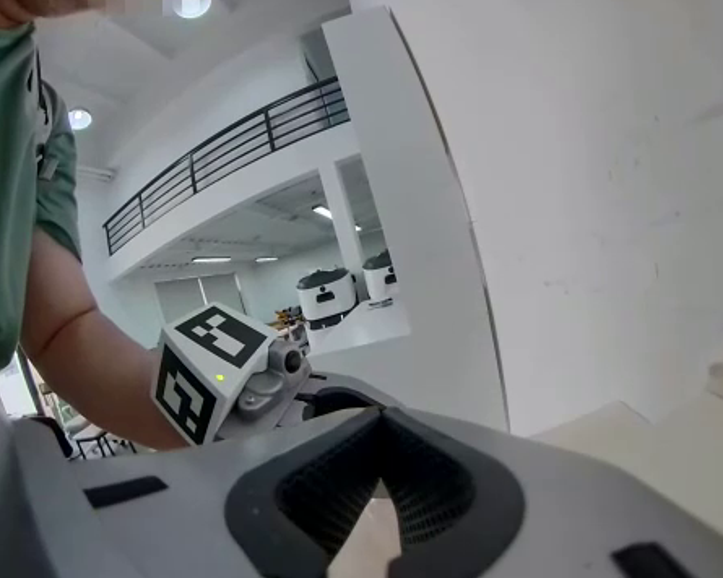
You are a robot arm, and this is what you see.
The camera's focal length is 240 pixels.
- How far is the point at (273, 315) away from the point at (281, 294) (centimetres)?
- 69.1cm
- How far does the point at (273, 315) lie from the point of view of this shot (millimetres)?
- 6881mm
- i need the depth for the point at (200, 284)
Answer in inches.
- 257.0in
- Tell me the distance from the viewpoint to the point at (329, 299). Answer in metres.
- 2.307m
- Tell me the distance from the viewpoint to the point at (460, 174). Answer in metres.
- 0.638m
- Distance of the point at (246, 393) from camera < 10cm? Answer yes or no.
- no
